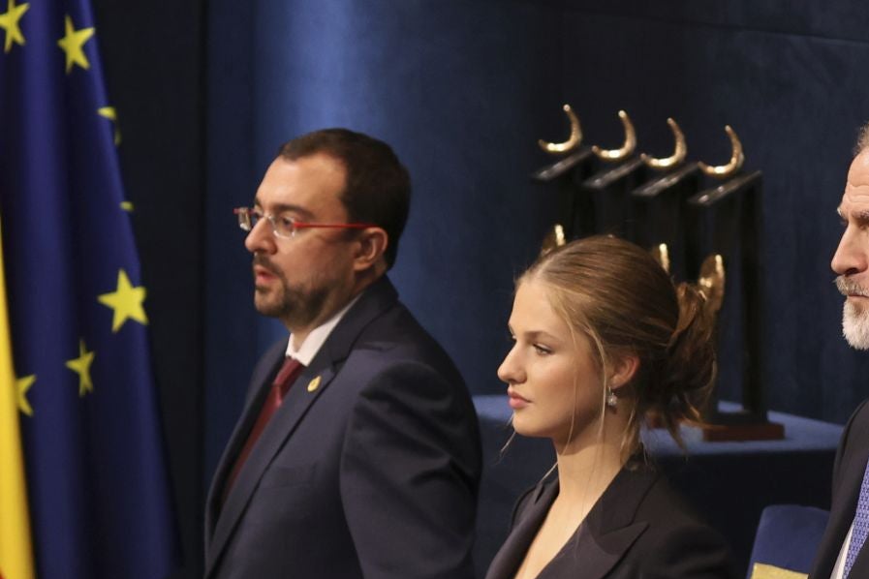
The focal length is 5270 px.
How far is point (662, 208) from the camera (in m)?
11.27
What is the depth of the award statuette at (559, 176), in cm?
1143.0
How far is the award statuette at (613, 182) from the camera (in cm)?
1139.1
